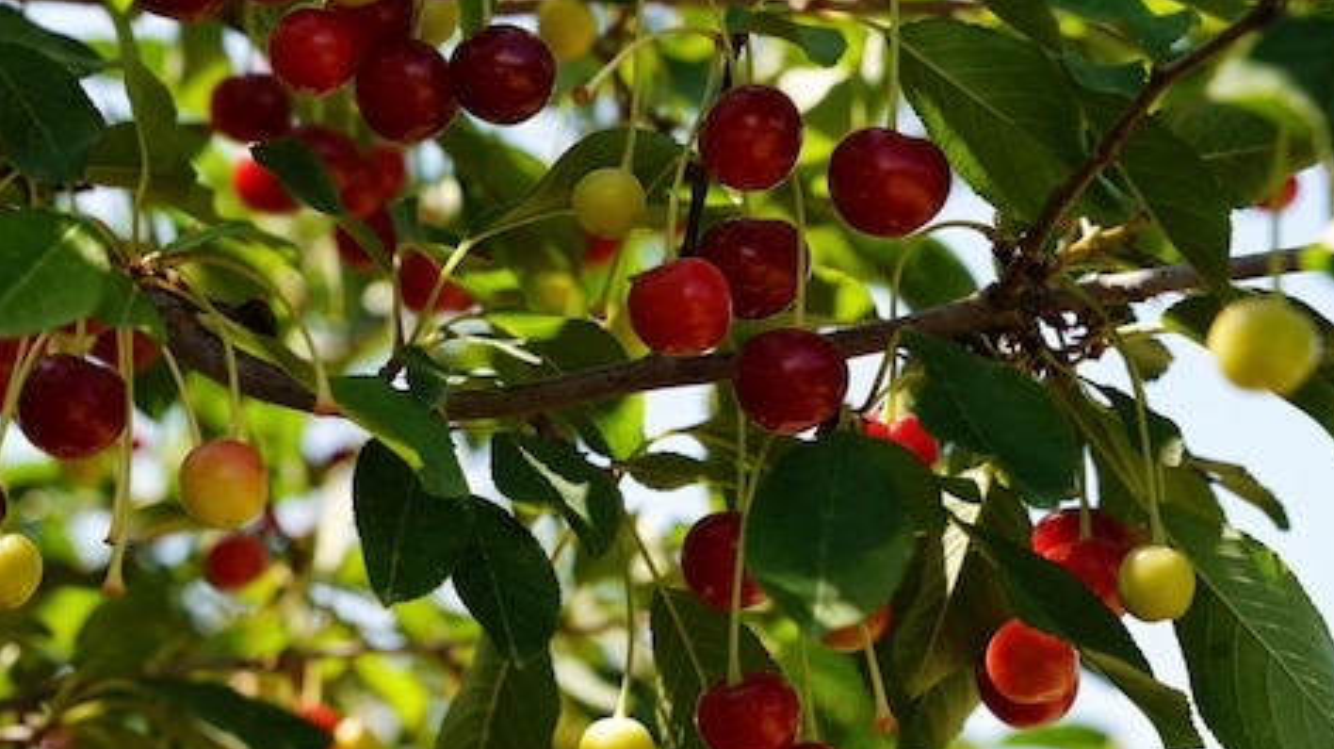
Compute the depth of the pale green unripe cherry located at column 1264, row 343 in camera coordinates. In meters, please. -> 0.419 meters
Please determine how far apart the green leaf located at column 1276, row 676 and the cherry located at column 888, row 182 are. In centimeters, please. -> 10.8 centimeters
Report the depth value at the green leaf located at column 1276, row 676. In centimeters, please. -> 51.5 centimeters
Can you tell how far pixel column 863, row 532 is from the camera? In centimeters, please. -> 45.2 centimeters
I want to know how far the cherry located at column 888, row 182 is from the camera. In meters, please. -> 0.497 meters
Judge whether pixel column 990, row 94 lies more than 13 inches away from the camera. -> yes
